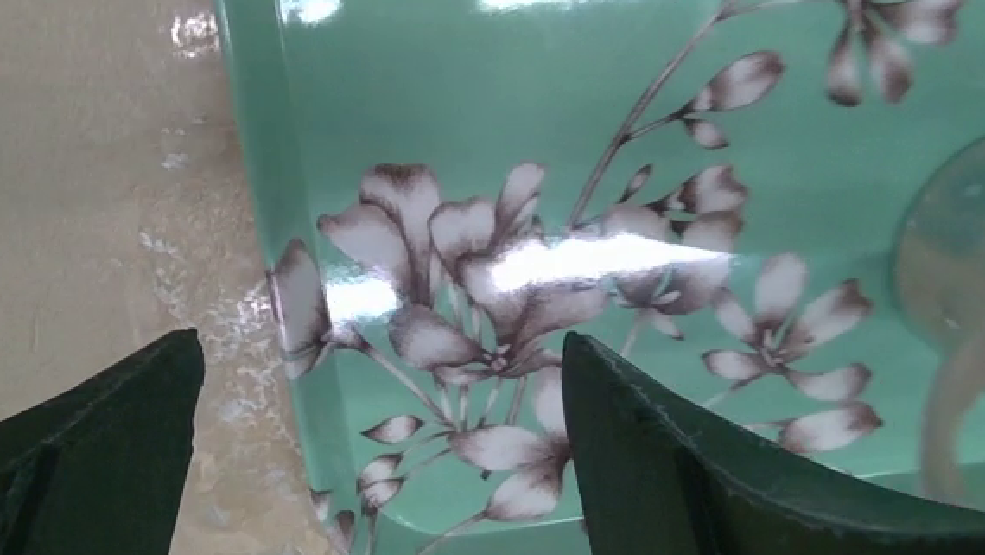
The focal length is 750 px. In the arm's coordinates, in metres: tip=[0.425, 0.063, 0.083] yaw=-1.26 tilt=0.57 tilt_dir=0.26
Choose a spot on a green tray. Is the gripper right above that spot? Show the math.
Green tray: at (616, 95)
Where the gripper would land: (382, 254)
Offset right in the picture ≈ 0.061 m
Offset up in the picture ≈ 0.043 m
Picture right, in the arm's axes = (cos(yaw), sin(yaw)) = (cos(-1.26), sin(-1.26)) = (0.306, -0.952)
Picture up, in the arm's axes = (-sin(yaw), cos(yaw)) = (0.952, 0.306)
Move = offset right * picture right + offset up * picture up = 0.061 * (0.306, -0.952) + 0.043 * (0.952, 0.306) = (0.060, -0.045) m
Target = tip + move = (0.425, 0.063) + (0.060, -0.045) = (0.485, 0.018) m
Distance to move = sqrt(0.060^2 + (-0.045)^2) = 0.075 m
Lined up (within 0.02 m)? 0.075 >= 0.02, so no
